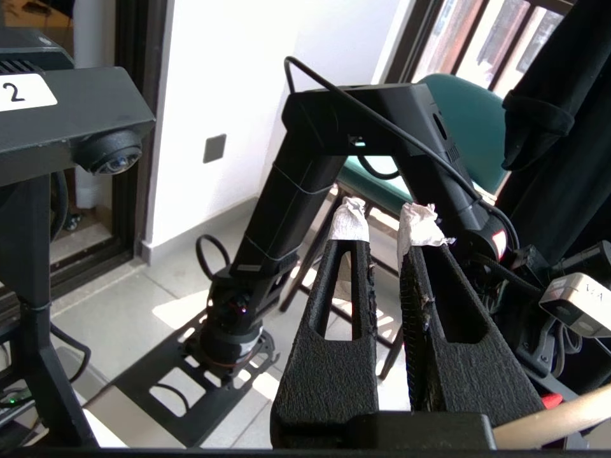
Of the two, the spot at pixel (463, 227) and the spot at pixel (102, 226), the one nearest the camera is the spot at pixel (463, 227).
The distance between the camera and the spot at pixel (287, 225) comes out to 48 cm.
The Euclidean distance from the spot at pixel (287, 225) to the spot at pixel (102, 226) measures 126 cm.
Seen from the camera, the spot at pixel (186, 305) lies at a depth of 143 cm.
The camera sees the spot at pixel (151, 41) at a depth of 108 cm.
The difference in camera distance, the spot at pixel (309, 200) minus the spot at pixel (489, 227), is 11 cm.
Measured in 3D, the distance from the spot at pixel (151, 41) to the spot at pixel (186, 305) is 81 cm.
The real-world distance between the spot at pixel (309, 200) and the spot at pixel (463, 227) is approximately 17 cm.
